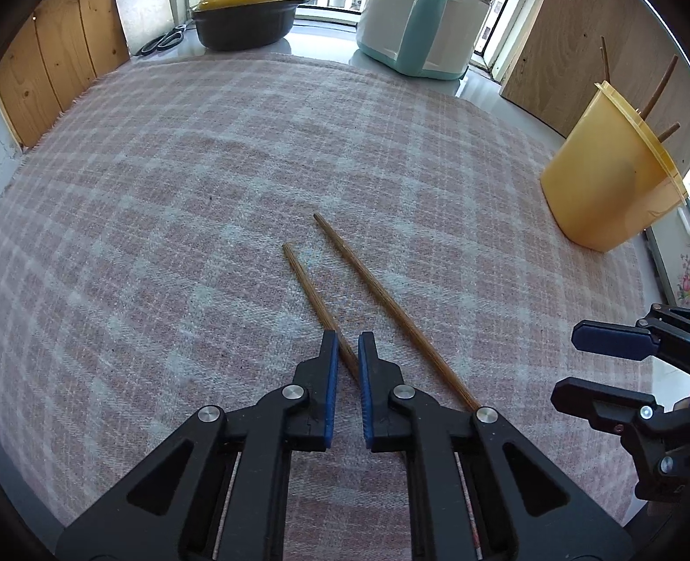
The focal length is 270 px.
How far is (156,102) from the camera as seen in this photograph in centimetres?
18.9

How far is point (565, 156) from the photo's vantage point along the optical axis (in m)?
0.175

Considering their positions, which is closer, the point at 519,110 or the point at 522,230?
the point at 522,230

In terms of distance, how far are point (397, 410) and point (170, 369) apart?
0.111m

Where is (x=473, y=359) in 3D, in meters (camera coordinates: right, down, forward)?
(0.074, 0.046, 0.139)

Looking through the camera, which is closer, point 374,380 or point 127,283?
point 374,380

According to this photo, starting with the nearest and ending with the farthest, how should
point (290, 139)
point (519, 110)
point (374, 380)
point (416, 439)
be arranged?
point (416, 439), point (374, 380), point (290, 139), point (519, 110)

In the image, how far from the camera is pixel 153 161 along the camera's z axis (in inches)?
6.21

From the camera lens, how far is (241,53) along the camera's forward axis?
0.244 meters

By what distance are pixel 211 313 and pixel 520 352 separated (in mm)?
185

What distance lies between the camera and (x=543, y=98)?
28.1cm

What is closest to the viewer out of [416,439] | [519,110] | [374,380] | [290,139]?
[416,439]

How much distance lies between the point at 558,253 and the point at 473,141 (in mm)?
134

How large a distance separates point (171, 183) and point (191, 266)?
2.82 inches

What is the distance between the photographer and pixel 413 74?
0.247 m

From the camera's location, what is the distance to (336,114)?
0.203 m

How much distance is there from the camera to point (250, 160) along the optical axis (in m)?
0.169

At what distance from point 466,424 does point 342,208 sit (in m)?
0.136

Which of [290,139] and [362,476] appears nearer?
[362,476]

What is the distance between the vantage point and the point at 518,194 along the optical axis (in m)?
0.203

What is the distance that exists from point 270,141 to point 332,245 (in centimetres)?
10.1

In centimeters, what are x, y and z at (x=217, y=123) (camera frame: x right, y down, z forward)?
(-10.8, -13.1, 18.1)

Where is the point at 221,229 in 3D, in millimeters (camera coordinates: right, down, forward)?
(-72, -29, 146)
